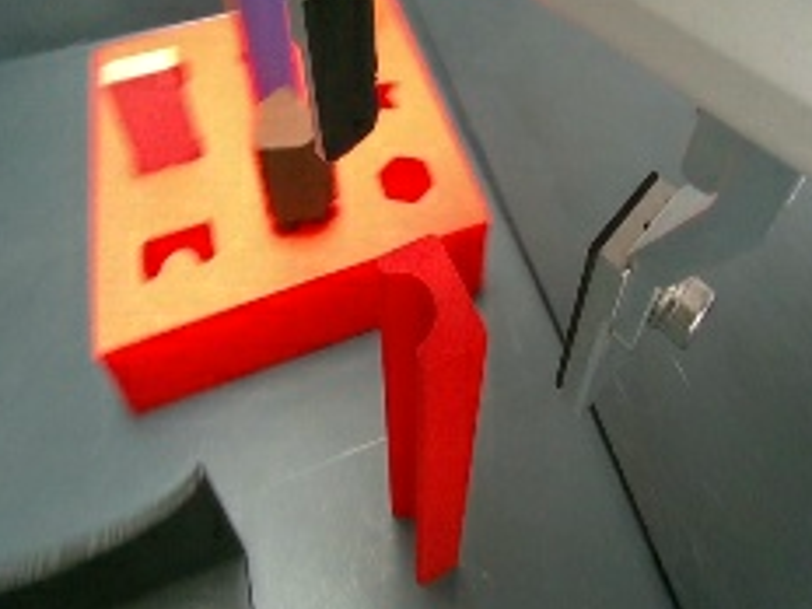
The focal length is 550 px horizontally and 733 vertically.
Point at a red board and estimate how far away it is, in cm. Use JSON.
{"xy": [225, 299], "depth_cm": 30.4}
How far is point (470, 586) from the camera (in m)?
0.285
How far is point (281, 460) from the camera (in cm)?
31.6
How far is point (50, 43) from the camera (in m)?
0.493
